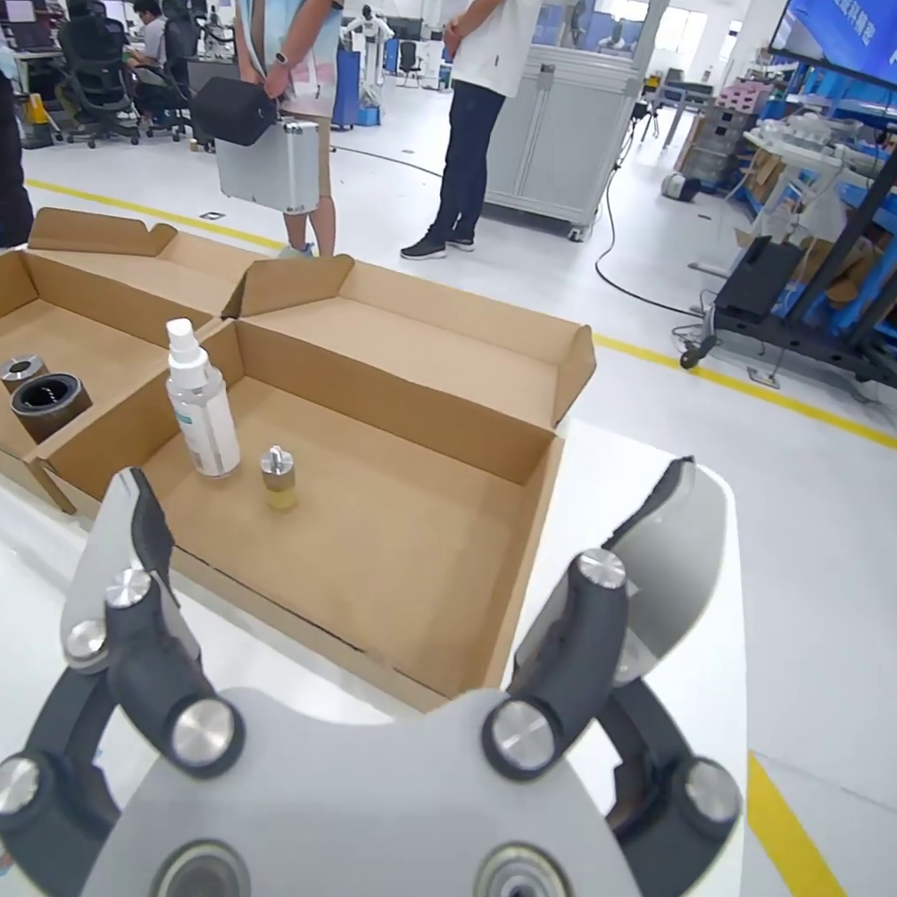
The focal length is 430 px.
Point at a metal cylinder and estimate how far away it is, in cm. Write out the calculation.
Pixel: (50, 400)
Endpoints: (21, 421), (77, 379)
Size in pixels = sqrt((77 - 21)^2 + (421 - 379)^2) = 70 px
Physical size ≈ 5.0 cm
Distance = focal length * physical size / size in pixels = 430 * 5.0 / 70 = 30.7 cm
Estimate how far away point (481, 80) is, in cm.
164.2
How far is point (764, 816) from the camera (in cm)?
65.3
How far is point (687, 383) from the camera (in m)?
1.524
